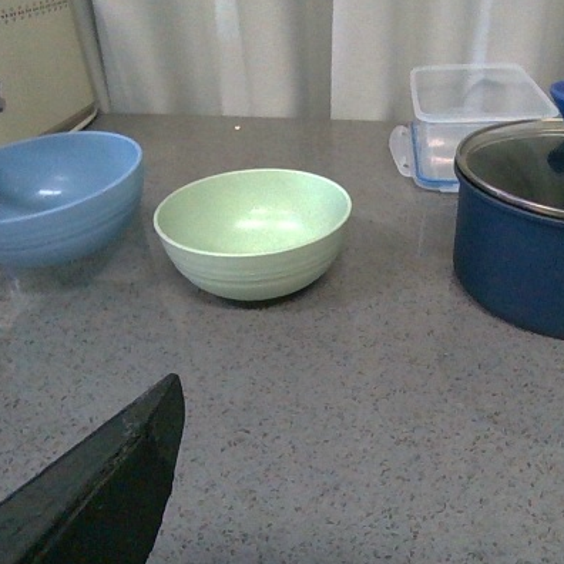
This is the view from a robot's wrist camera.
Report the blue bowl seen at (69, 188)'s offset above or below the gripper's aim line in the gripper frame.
10.3 centimeters down
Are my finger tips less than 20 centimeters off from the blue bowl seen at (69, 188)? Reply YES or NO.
NO
